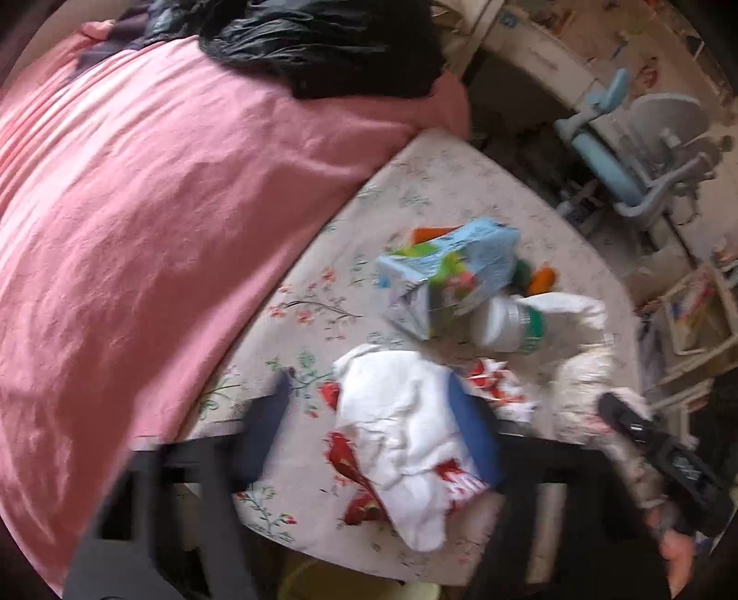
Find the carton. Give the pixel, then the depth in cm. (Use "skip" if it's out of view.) column 456, row 273, 16.6 cm
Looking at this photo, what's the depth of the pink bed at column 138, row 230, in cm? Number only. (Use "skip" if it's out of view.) 12.2
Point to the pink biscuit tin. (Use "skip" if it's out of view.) skip
